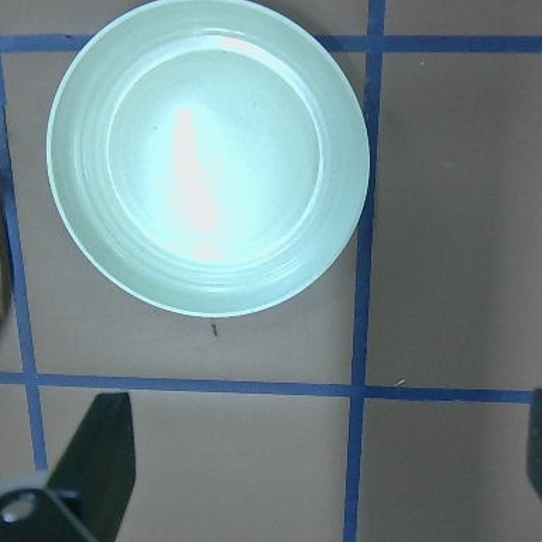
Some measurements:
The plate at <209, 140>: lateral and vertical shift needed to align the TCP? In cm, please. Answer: 6.3 centimeters left, then 5.0 centimeters up
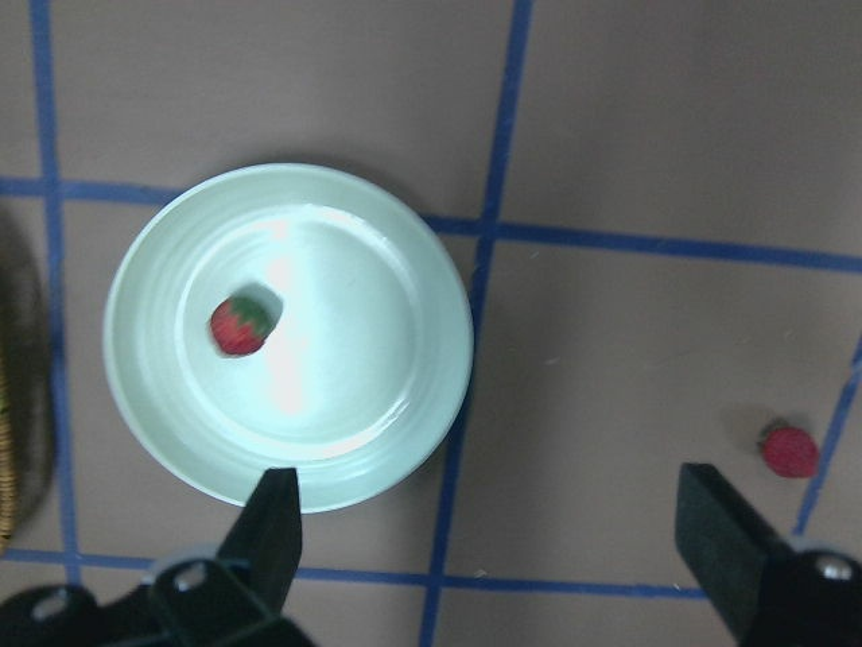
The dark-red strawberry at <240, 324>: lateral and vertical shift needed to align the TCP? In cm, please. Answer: 12.1 centimeters left, then 0.1 centimeters up
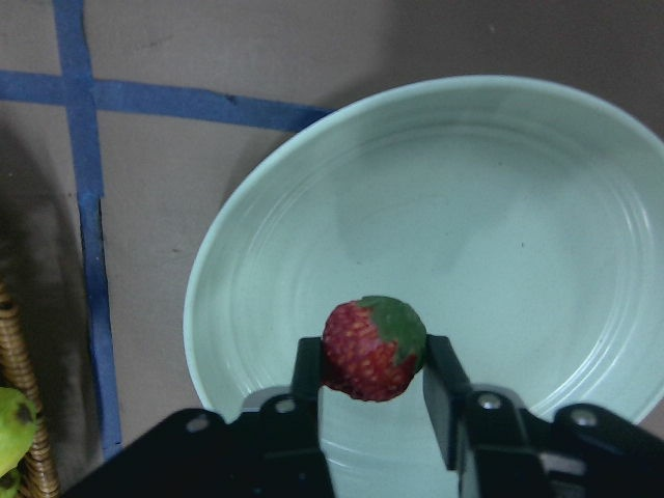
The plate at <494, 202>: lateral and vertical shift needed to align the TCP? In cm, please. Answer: 4.5 centimeters right, then 5.0 centimeters up
